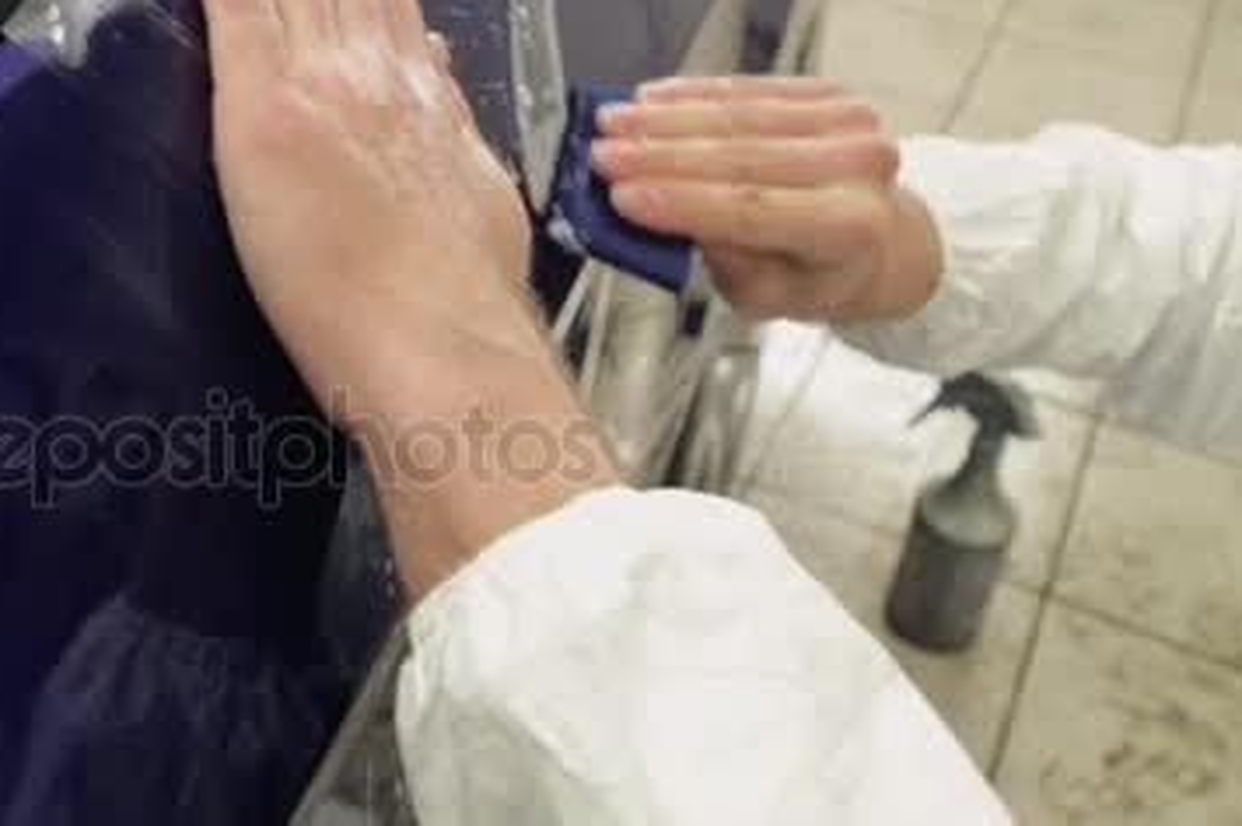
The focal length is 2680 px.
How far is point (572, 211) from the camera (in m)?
1.409
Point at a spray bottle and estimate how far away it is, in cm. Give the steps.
Position in the image: (960, 523)
Endpoints: (928, 649), (998, 383)
Size in pixels = √((998 - 928)² + (649 - 383)²) = 275 px
Real size ≈ 24.0 cm
Depth = focal length × real size / size in pixels = 2680 × 24.0 / 275 = 233.9 cm
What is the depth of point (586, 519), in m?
1.228
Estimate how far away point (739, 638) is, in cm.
121.6
